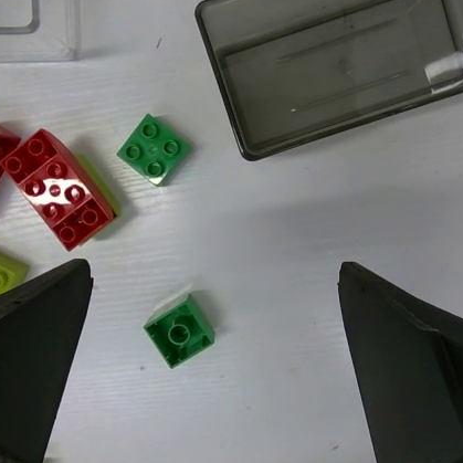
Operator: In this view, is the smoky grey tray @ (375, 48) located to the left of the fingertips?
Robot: nope
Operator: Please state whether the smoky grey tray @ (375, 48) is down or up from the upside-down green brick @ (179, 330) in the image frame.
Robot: up
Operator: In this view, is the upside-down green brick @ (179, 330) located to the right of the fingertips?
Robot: nope
